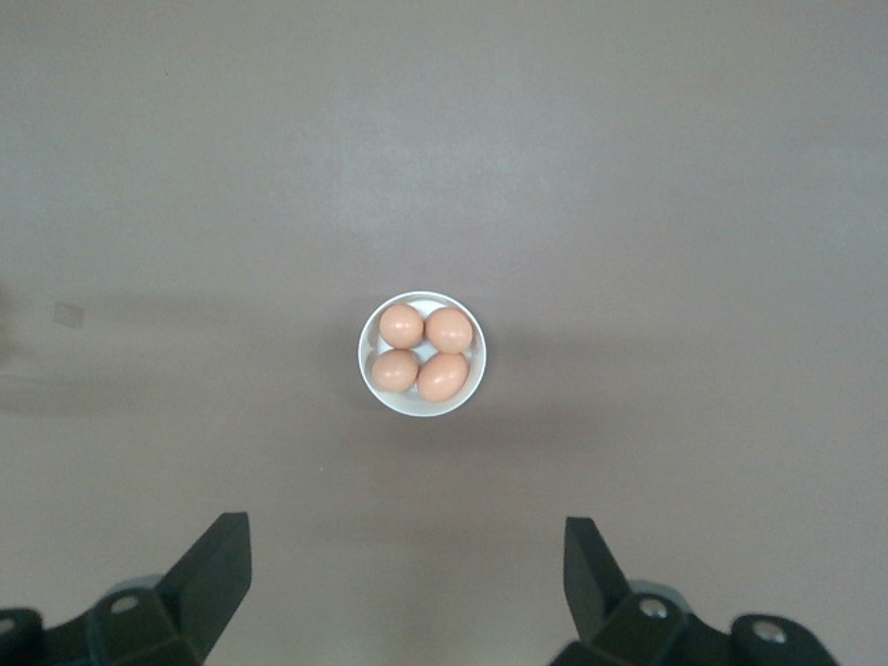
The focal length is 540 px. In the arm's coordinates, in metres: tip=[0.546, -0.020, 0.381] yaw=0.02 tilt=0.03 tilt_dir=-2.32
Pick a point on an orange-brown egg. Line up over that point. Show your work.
Orange-brown egg: at (403, 322)
Going straight down, the gripper lands at: (440, 349)
Error right in the image ≈ -0.033 m
Error up in the image ≈ 0.026 m
Image right, in the arm's axes = (cos(yaw), sin(yaw)) = (cos(0.02), sin(0.02)) = (1.000, 0.020)
Image up, in the arm's axes = (-sin(yaw), cos(yaw)) = (-0.020, 1.000)
Move = error right × image right + error up × image up = -0.033 × (1.000, 0.020) + 0.026 × (-0.020, 1.000) = (-0.034, 0.025) m
Target = tip + move = (0.546, -0.020) + (-0.034, 0.025) = (0.512, 0.005) m
Distance to move = √((-0.034)² + 0.025²) = 0.042 m
Lined up before moving (within 0.02 m)? 0.042 ≥ 0.02, so no
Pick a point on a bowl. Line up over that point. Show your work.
Bowl: at (408, 403)
Going straight down, the gripper lands at: (440, 349)
Error right in the image ≈ -0.031 m
Error up in the image ≈ -0.053 m
Image right, in the arm's axes = (cos(yaw), sin(yaw)) = (cos(0.02), sin(0.02)) = (1.000, 0.020)
Image up, in the arm's axes = (-sin(yaw), cos(yaw)) = (-0.020, 1.000)
Move = error right × image right + error up × image up = -0.031 × (1.000, 0.020) + (-0.053) × (-0.020, 1.000) = (-0.030, -0.054) m
Target = tip + move = (0.546, -0.020) + (-0.030, -0.054) = (0.516, -0.074) m
Distance to move = √((-0.030)² + (-0.054)²) = 0.062 m
Lined up before moving (within 0.02 m)? 0.062 ≥ 0.02, so no
